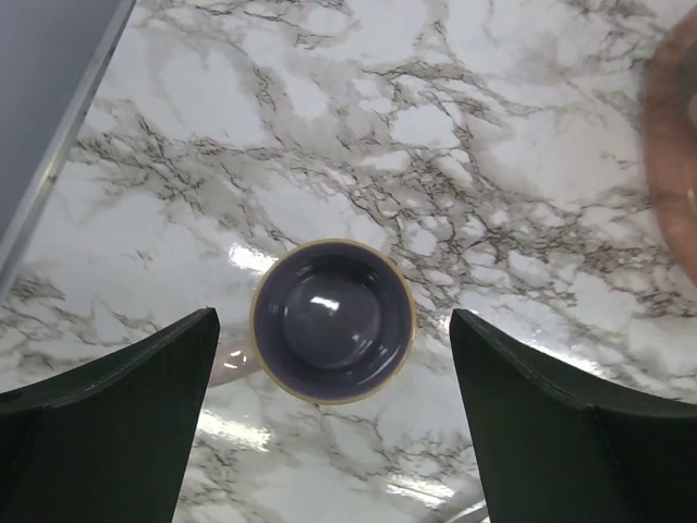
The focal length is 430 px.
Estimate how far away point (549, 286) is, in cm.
35.0
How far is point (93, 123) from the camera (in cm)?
34.2
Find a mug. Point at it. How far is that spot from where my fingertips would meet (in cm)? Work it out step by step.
Where the fingertips would meet: pixel (333, 320), depth ≈ 14.9 cm
Mug: pixel (332, 311), depth ≈ 23.5 cm
Ahead = object depth - fingertip depth = 23.5 - 14.9 = 8.6 cm
Right of the fingertips ≈ -0.4 cm
Down from the fingertips ≈ 0.6 cm
Straight-line distance = sqrt(ahead^2 + right^2 + down^2) = sqrt(8.6^2 + (-0.4)^2 + 0.6^2) = 8.6 cm
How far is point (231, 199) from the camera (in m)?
0.34
